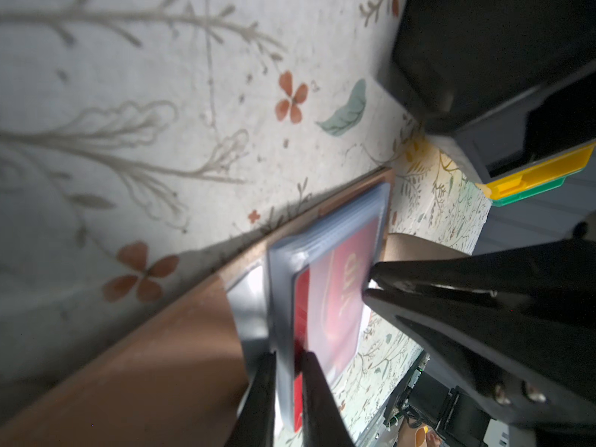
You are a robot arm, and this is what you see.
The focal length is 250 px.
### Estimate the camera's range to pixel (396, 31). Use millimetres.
94 mm.

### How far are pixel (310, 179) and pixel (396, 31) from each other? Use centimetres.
6.2 cm.

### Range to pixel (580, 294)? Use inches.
3.5 in.

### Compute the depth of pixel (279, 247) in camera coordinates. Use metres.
0.076 m.

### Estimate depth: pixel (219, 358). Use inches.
2.7 in.

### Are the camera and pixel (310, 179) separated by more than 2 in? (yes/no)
Yes.

